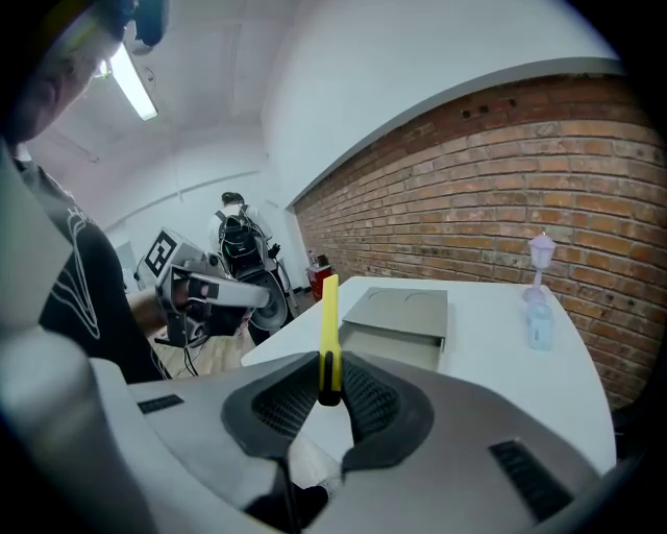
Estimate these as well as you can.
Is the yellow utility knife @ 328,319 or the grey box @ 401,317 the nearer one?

The yellow utility knife.

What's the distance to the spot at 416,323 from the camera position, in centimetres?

29.3 cm.

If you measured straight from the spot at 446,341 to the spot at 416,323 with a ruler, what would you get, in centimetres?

8.7 cm.

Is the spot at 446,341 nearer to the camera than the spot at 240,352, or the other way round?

The spot at 446,341.

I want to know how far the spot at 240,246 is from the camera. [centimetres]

101.6 cm.

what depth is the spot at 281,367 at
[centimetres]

7.9 cm.

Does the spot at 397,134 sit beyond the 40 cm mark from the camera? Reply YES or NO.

YES.

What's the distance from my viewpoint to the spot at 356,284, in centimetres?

66.7 cm.

